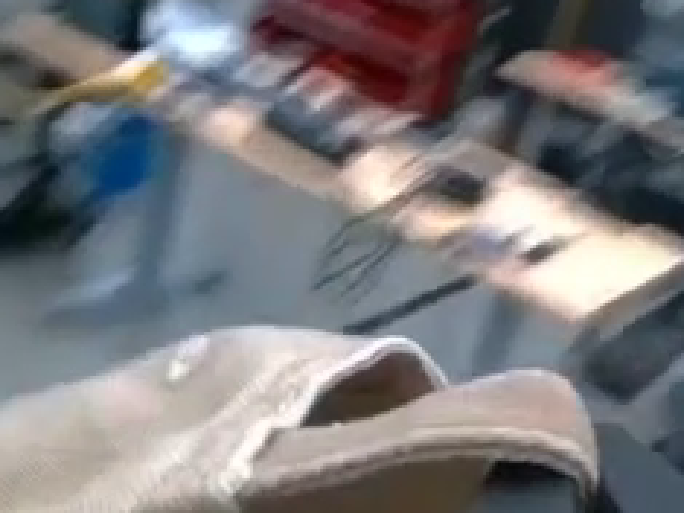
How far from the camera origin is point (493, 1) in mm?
5102

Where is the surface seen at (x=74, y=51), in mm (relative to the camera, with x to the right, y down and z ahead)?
(-692, -538, 2662)

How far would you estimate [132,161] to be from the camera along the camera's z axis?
3.905 m

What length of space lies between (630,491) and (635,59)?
16.487 ft

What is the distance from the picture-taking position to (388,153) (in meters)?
2.374

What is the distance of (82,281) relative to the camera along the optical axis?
3.236 m

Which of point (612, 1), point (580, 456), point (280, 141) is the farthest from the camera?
point (612, 1)

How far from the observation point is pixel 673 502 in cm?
7.8

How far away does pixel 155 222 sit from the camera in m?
3.146

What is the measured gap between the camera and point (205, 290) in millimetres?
3367

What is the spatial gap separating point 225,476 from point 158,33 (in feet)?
9.219

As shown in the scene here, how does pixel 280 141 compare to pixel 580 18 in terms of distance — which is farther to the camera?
pixel 580 18

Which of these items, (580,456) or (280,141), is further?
(280,141)

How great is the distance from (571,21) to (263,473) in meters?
5.153

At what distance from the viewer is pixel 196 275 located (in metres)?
3.440

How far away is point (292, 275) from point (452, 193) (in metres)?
1.426

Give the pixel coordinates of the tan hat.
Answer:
(423, 406)

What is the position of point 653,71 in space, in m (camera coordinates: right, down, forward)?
(1.583, -0.941, 4.657)
